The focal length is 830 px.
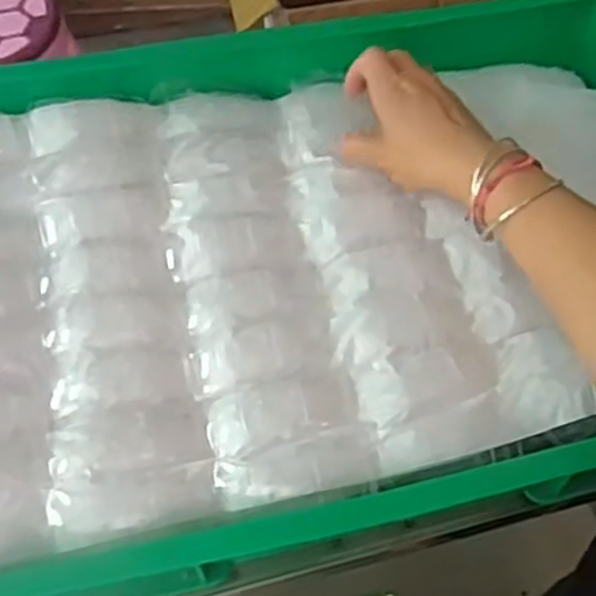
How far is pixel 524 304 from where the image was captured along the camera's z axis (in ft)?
1.585

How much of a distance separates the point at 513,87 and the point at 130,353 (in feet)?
1.149

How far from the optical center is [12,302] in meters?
0.515

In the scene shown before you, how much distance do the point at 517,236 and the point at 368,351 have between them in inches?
4.16

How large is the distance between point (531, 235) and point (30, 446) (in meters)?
0.292

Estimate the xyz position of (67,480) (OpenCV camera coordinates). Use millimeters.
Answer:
(-118, 95, 433)

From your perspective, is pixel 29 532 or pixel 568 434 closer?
pixel 29 532

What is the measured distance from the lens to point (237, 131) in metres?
0.589

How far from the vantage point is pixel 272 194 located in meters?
0.559

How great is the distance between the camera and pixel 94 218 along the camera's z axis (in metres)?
0.545

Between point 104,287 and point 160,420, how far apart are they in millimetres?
102

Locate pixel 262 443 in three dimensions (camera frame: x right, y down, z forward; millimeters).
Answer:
(-18, 79, 444)

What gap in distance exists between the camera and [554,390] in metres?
0.447

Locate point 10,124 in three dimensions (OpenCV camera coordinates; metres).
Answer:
(-0.193, -0.116, 0.582)

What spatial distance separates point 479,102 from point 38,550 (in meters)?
0.426

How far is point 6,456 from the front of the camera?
45.0cm

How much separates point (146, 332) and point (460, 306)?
0.617 feet

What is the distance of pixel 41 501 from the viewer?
1.426 feet

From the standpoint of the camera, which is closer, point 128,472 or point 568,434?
point 128,472

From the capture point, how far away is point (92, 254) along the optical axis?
52.9cm
